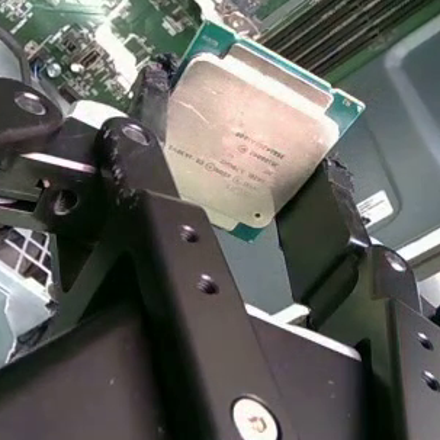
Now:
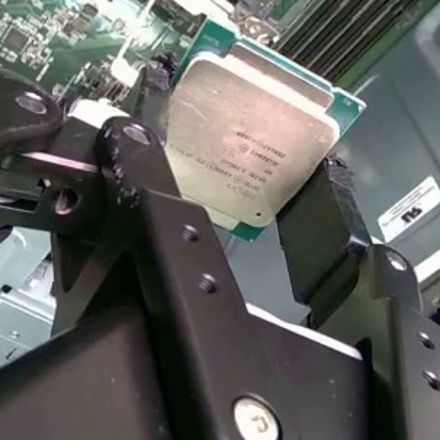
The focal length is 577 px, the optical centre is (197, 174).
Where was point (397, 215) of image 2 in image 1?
hidden
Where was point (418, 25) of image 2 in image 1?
[389, 50]
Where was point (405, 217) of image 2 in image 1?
hidden
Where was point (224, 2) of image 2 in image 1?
out of view
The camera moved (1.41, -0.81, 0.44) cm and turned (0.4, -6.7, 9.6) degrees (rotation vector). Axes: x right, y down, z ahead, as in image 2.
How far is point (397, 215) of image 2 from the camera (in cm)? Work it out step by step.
Match in image 1: hidden, so can't triangulate
Depth by eye: about 24.1 cm
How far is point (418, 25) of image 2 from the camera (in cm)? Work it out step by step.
Match in image 1: (389, 50)
Lens distortion: small
Without the rotation = (389, 50) rotated by (-0.4, 6.7, -9.6) degrees = (442, 11)
Disparity in x = 442 - 418 = 24 px
Pixels from centre = 442 - 197 = 245 px
Depth = (focal length * move right - pixels from centre * move ahead) / disparity = (577 * 1.41 - 245 * 0.44) / 24 = (813.57 - 107.8) / 24 = 705.77 / 24 = 29.4 cm
